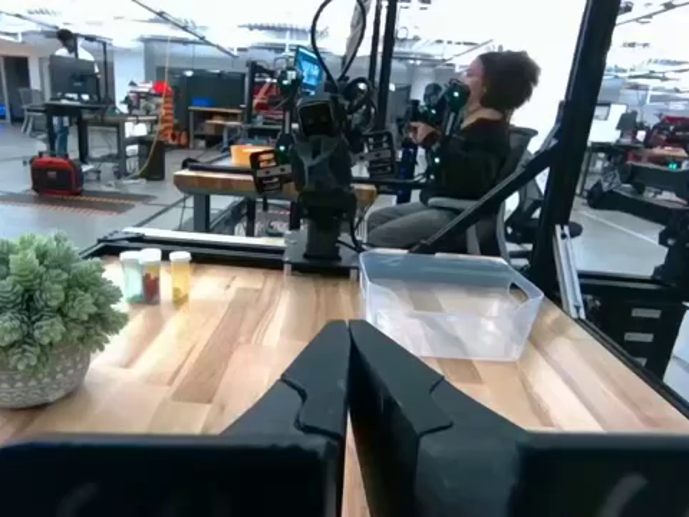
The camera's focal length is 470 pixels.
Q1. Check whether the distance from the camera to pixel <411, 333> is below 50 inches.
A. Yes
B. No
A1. A.

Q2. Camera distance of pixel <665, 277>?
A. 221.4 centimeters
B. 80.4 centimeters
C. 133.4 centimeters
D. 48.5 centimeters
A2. B.

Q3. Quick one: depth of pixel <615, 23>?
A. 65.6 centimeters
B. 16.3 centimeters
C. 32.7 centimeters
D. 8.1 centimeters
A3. A.

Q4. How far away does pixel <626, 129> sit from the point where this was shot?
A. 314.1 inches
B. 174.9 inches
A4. B.

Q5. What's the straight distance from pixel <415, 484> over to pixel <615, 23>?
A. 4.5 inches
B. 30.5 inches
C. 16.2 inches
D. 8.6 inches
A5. B.

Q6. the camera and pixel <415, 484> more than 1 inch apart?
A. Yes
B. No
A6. A.

